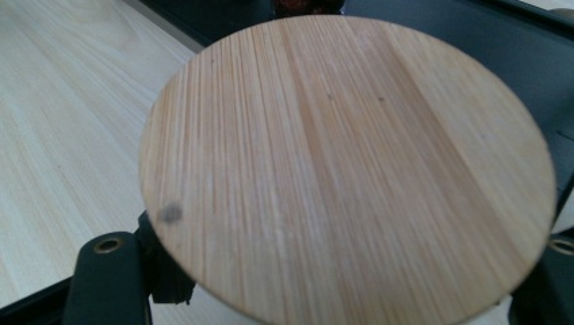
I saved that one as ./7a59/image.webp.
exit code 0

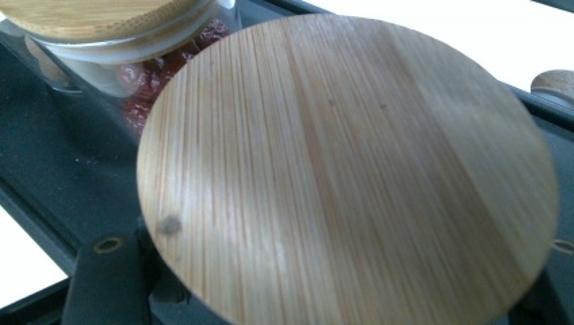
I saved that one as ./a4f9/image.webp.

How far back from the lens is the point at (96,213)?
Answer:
approximately 5.5 in
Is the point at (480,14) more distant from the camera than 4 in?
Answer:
yes
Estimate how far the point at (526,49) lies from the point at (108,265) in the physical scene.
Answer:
approximately 10.2 in
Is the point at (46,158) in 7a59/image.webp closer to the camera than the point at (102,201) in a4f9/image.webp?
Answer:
no
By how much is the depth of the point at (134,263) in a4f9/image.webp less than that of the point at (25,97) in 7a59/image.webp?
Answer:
6.2 in
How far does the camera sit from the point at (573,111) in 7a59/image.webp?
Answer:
approximately 7.1 in
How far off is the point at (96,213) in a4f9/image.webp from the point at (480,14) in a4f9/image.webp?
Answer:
approximately 10.9 in
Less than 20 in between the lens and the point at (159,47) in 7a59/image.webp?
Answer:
yes
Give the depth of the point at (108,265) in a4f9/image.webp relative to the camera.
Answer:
approximately 2.5 in
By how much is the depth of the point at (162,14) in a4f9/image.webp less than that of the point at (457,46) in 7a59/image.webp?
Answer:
5.7 in
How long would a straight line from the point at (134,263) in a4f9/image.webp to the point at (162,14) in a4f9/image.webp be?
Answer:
approximately 2.3 in
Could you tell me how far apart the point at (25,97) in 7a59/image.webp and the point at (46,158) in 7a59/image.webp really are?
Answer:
approximately 2.8 in
